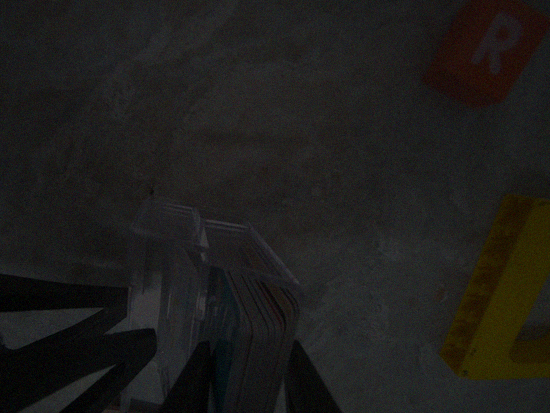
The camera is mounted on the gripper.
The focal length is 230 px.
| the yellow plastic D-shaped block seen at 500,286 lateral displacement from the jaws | Right 12.9 cm. |
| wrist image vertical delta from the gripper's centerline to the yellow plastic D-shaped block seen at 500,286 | Up 0.9 cm. |
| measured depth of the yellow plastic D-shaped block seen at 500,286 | 11.6 cm. |
